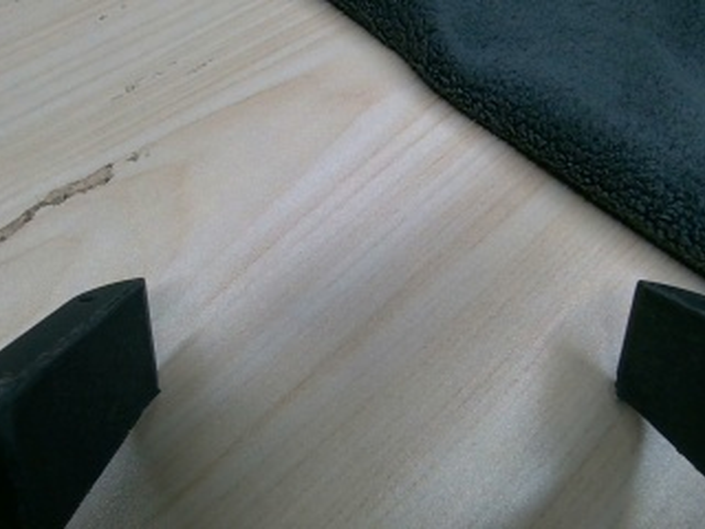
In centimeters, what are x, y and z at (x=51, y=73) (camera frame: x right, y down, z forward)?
(-8.6, -5.5, 13.5)

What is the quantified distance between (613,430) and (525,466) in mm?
19

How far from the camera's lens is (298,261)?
0.359ft

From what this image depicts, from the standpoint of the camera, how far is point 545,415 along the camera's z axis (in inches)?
3.73

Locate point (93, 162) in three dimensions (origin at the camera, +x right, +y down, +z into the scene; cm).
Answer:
(-6.6, -2.6, 12.1)

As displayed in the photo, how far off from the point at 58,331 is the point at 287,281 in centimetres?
5.1

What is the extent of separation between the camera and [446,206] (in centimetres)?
11.7

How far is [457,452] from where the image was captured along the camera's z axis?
0.091m

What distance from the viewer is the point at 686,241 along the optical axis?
0.110m

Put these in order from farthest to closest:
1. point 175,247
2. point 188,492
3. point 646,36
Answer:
point 646,36
point 175,247
point 188,492

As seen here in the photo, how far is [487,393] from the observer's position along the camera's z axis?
0.097m

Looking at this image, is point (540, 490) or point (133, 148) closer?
point (540, 490)

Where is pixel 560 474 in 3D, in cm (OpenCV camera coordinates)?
(3.9, 3.9, 9.0)

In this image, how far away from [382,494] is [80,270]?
0.081 m

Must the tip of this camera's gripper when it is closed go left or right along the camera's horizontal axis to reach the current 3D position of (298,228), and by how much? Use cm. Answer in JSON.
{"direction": "left", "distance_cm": 2.0}

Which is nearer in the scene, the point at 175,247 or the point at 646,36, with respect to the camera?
the point at 175,247

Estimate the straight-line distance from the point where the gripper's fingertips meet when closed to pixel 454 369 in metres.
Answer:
0.025

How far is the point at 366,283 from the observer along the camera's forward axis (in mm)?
107

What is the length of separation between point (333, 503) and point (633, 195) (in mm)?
96

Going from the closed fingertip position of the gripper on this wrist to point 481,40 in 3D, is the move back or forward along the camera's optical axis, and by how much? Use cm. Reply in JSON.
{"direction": "forward", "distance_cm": 1.9}

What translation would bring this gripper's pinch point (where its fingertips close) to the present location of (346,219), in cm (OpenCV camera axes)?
(-0.9, -1.8, 0.1)

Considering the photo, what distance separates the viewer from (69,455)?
61 millimetres

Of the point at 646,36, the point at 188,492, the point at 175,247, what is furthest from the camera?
the point at 646,36

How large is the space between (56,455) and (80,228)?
6.9 cm

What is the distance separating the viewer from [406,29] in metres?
0.136

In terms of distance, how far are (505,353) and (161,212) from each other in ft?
0.279

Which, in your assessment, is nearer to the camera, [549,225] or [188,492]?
[188,492]
